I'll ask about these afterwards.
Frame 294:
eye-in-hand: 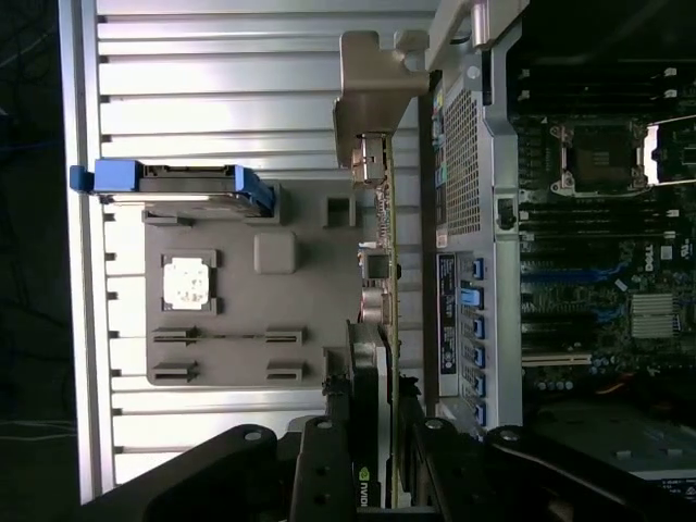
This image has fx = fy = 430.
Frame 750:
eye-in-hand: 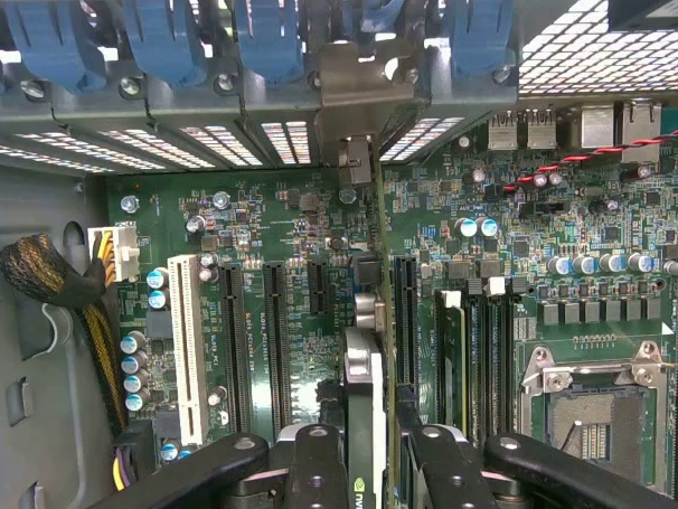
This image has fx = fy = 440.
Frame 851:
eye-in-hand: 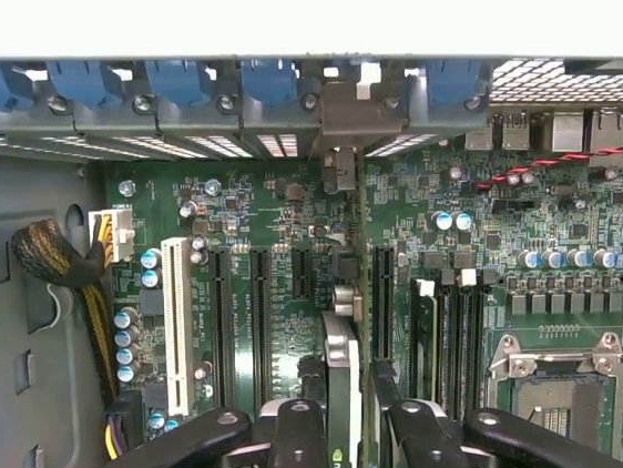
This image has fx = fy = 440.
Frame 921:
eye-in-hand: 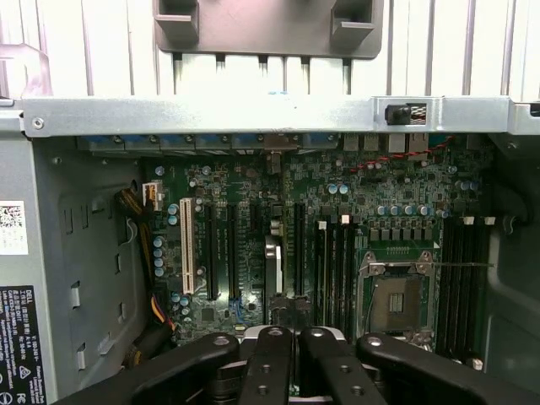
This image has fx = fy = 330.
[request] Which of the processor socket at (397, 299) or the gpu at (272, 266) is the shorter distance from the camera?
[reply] the gpu
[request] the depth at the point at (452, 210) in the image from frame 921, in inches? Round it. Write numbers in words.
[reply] twelve inches
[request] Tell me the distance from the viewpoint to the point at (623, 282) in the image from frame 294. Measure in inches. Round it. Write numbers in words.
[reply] seventeen inches
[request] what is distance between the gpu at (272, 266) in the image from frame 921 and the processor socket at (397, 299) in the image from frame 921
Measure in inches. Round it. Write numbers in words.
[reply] six inches
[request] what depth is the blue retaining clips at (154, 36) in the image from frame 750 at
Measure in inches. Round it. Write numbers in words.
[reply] three inches
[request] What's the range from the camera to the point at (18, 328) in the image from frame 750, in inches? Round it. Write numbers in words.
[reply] six inches
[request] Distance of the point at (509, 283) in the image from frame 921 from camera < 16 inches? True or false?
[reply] true
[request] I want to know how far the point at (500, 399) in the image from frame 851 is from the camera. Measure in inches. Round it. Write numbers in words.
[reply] nine inches
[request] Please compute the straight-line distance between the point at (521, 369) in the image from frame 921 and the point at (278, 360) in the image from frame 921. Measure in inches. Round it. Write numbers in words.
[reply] twelve inches
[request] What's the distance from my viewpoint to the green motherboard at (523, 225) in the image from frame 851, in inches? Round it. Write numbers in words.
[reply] nine inches
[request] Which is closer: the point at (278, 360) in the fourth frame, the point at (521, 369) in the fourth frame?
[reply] the point at (278, 360) in the fourth frame
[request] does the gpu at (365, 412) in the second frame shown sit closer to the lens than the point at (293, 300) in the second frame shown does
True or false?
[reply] true
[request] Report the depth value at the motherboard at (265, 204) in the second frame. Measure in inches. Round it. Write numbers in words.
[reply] eight inches
